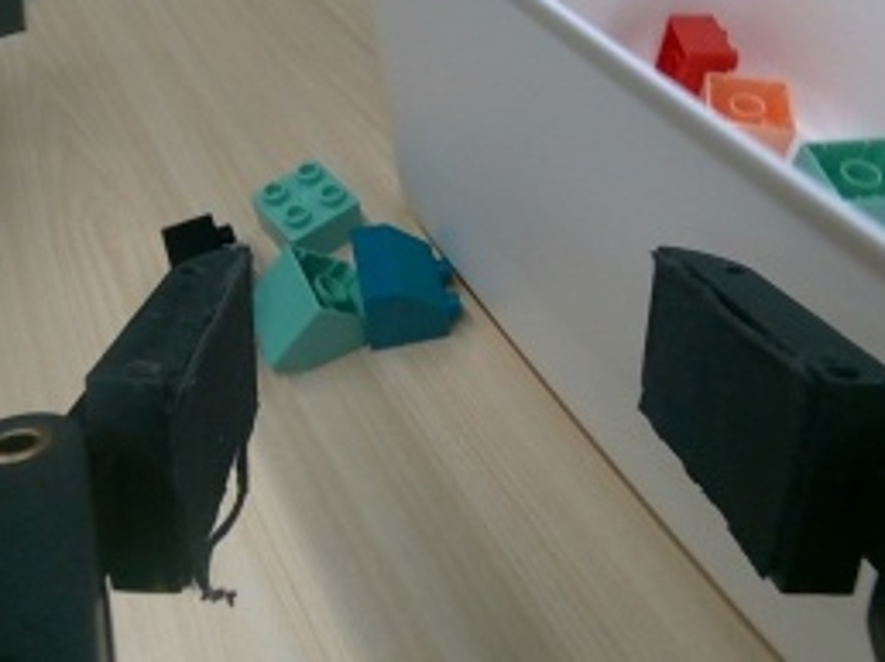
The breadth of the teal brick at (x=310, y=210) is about 3.6 cm.
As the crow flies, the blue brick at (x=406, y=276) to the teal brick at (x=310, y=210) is 5.4 cm.
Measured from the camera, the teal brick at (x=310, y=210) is 28.2 cm away.
